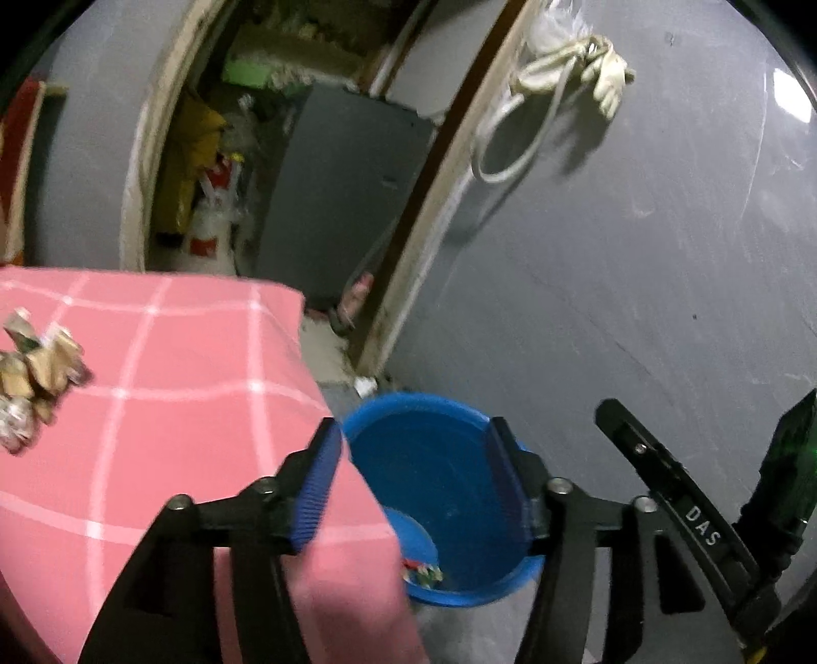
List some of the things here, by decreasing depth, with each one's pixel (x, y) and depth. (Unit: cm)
- yellow plastic bag: [192, 144], 91.2 cm
- gray metal cabinet: [351, 165], 89.9 cm
- white hose: [483, 138], 54.1 cm
- blue plastic basin: [423, 457], 45.6 cm

